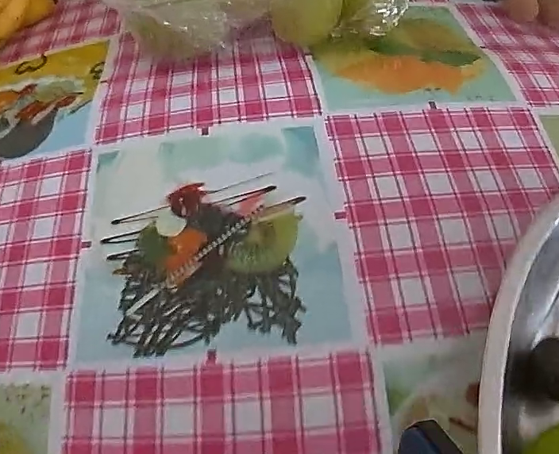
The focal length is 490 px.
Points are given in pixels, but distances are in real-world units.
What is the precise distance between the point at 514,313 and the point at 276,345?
8.9cm

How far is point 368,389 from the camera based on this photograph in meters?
0.170

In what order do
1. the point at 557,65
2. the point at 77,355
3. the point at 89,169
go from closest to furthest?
the point at 77,355, the point at 89,169, the point at 557,65

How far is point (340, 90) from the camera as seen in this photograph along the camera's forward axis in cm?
25.7

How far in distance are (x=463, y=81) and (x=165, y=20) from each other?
0.551 ft

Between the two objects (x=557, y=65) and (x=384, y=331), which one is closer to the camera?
(x=384, y=331)

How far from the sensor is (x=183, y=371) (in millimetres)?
177

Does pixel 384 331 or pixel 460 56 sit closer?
pixel 384 331

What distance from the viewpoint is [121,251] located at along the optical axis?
0.210m

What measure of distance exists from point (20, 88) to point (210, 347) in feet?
0.769

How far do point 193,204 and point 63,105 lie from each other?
121 mm

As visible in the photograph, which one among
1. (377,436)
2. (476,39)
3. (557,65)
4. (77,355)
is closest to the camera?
(377,436)

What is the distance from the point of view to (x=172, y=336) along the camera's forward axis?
186 millimetres

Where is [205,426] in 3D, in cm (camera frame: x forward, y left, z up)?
(16.5, 2.6, -7.2)

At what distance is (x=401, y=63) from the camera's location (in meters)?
0.271

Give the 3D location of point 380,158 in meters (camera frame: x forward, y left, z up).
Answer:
(0.231, -0.049, 0.033)

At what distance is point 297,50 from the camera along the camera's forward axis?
0.278m

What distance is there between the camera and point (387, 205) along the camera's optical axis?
8.48 inches

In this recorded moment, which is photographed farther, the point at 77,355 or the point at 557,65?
the point at 557,65

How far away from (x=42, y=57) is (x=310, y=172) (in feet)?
0.739

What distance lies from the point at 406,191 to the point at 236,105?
0.099 m

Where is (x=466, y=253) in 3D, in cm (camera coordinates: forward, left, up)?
(20.1, -8.2, -1.0)

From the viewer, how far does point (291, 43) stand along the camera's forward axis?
27.5cm
